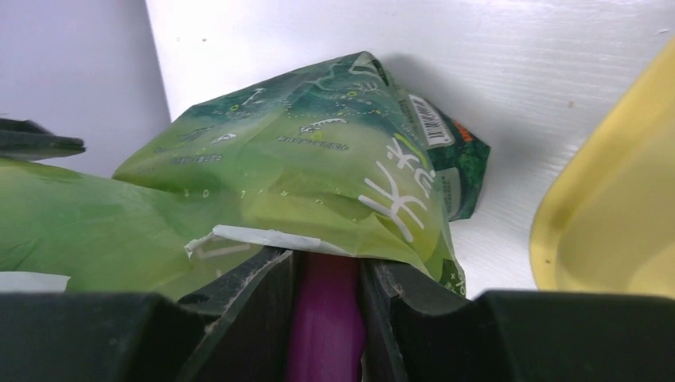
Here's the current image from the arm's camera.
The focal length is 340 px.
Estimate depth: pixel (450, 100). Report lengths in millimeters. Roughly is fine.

It's roughly 253 mm from the lens.

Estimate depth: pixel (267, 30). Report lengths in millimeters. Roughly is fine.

It's roughly 367 mm from the lens.

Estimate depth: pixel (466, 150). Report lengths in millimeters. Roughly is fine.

It's roughly 231 mm from the lens.

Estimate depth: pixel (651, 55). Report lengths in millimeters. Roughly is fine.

It's roughly 170 mm from the lens.

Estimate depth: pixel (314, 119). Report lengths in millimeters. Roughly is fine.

It's roughly 167 mm from the lens.

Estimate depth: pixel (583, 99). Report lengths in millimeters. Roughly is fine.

It's roughly 196 mm from the lens.

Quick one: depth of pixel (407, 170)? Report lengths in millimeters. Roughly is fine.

It's 137 mm away.

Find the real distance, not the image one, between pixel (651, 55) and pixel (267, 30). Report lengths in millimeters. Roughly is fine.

I'd say 321 mm.

